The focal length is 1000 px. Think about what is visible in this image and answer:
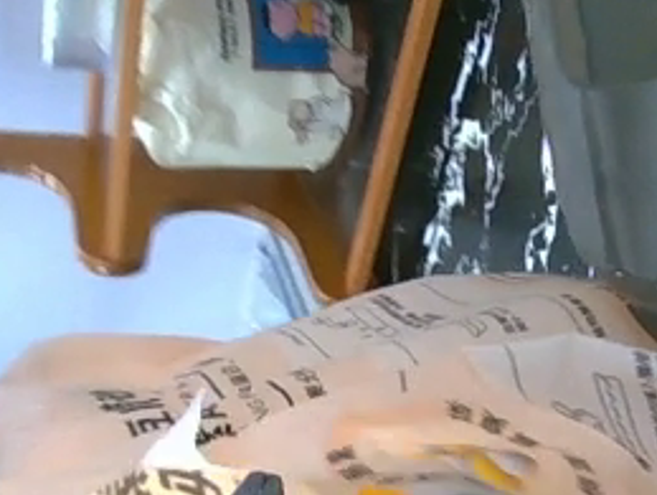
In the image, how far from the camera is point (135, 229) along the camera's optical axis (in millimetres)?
599

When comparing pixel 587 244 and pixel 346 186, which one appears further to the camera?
pixel 346 186

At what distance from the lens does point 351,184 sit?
1.988 feet

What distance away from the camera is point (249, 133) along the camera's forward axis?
565 mm

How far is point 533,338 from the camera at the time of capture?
0.793 ft

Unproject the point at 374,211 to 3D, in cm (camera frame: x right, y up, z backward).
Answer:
(2.6, 1.9, -56.4)

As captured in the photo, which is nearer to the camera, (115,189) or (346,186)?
(115,189)

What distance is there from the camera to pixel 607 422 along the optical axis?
216 mm

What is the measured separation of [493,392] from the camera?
8.62 inches

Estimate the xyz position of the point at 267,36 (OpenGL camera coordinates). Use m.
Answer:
(-0.032, 0.111, -0.550)

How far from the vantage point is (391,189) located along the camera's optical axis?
0.590m

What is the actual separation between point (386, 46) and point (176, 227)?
336mm

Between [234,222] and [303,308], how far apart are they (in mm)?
133

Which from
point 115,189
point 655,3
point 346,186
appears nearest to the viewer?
point 655,3

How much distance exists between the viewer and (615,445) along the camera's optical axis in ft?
0.692

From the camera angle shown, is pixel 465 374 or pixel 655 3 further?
pixel 655 3

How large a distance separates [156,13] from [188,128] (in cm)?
6.0

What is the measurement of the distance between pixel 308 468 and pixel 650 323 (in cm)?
10.1

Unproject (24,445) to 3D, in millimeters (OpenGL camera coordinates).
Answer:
(-68, -45, -223)

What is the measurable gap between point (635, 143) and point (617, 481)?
79 millimetres

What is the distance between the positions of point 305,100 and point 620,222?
0.352 metres

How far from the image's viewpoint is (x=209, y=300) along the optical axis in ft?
2.939

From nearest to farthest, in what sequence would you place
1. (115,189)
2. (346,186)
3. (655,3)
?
(655,3)
(115,189)
(346,186)
